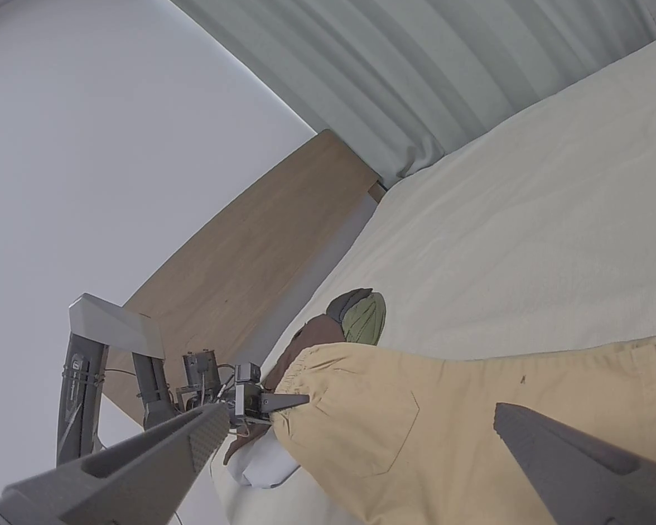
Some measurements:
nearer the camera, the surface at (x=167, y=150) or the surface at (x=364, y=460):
The surface at (x=364, y=460).
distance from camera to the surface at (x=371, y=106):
123.3 cm.
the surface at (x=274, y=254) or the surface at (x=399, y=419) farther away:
The surface at (x=274, y=254).
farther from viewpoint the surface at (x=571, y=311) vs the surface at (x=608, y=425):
The surface at (x=571, y=311).
